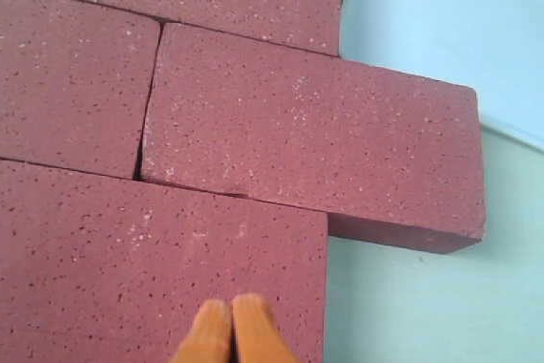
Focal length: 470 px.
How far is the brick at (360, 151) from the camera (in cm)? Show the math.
Real span ≈ 23.3 cm
Endpoints: (149, 106), (482, 178)
Apparent span = sqrt((482 - 149)^2 + (178 - 106)^2) = 341 px
Distance from the camera = focal length * real span / apparent span = 470 * 23.3 / 341 = 32.1 cm
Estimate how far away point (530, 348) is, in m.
0.357
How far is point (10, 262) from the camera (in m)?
0.258
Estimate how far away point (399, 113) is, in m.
0.334
